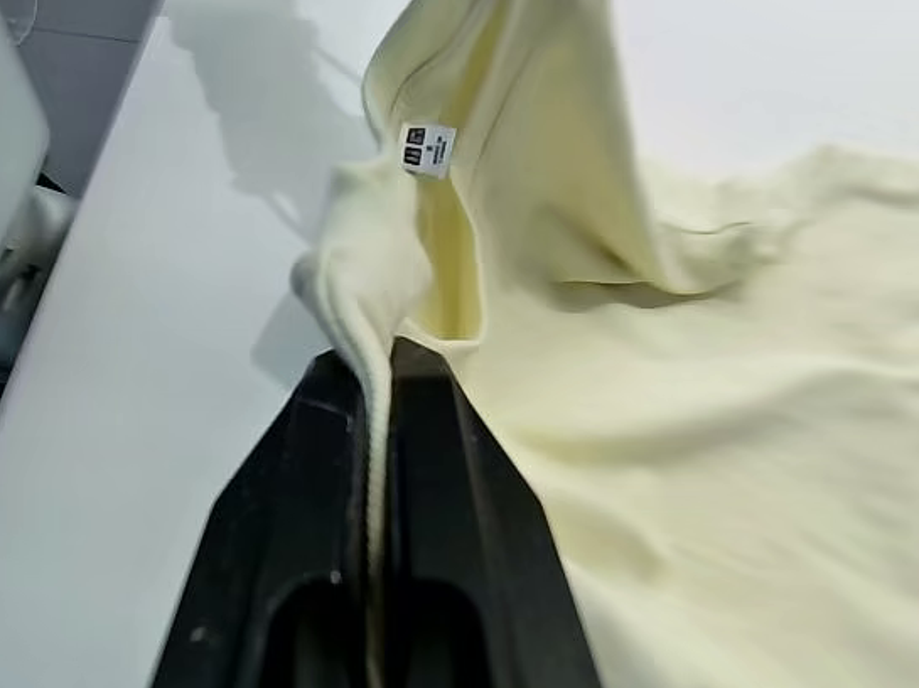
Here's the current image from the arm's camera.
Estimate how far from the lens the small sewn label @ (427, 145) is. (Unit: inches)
5.4in
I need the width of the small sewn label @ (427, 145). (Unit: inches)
0.6in
